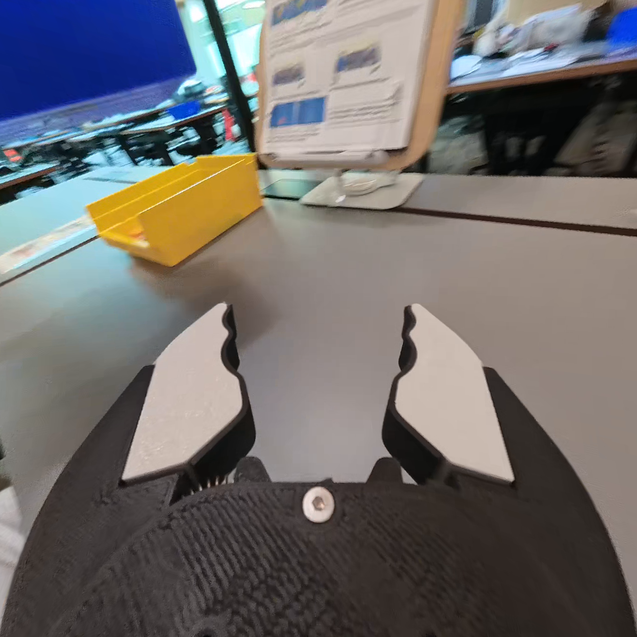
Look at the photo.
The surface at column 236, row 243 from the surface at column 322, row 318, distance?
A: 416 mm
B: 611 mm
C: 283 mm
D: 192 mm
Answer: C: 283 mm
Guess how far the surface at column 322, row 318 is from the lens.
A: 1531 mm
B: 321 mm
C: 147 mm
D: 701 mm
Answer: B: 321 mm
Does the camera see the surface at column 341, row 84 from a shorter distance than the surface at column 236, row 243?
A: No
B: Yes
Answer: B: Yes
Is the surface at column 225, row 450 nearer the camera than the surface at column 329, row 413 is?
A: No
B: Yes
Answer: B: Yes
